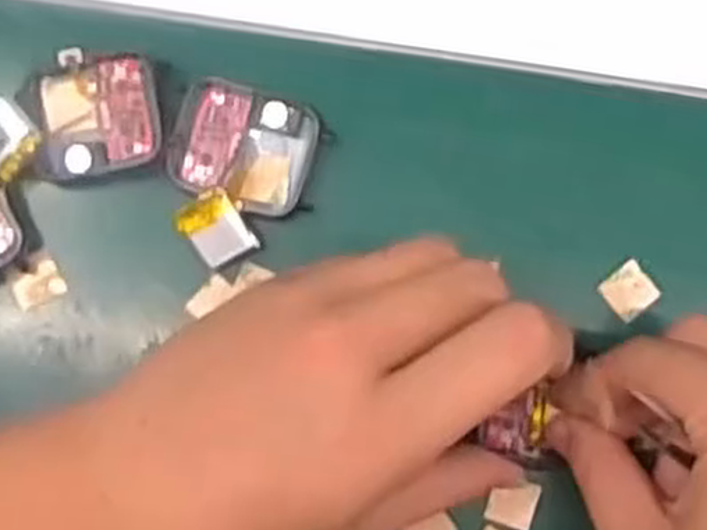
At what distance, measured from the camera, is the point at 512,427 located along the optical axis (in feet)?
1.120

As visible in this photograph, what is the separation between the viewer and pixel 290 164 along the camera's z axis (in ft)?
1.152

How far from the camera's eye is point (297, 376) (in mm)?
269

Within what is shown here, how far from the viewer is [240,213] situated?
1.117 ft

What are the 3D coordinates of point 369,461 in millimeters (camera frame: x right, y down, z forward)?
(4, 48, 267)

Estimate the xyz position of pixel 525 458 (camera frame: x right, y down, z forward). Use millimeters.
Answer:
(54, 61, 341)

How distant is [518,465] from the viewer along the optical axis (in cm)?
33.9

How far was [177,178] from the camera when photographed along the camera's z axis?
0.347 m

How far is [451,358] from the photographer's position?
0.270 meters

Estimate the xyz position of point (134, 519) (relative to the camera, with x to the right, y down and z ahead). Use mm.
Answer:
(-56, 66, 284)

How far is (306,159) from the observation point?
0.351 meters

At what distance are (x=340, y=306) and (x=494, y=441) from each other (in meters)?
0.088

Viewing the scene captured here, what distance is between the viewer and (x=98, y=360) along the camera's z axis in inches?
13.80

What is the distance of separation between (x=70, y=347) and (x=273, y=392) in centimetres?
10.6

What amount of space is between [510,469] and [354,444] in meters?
0.088

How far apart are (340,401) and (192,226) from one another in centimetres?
9.7
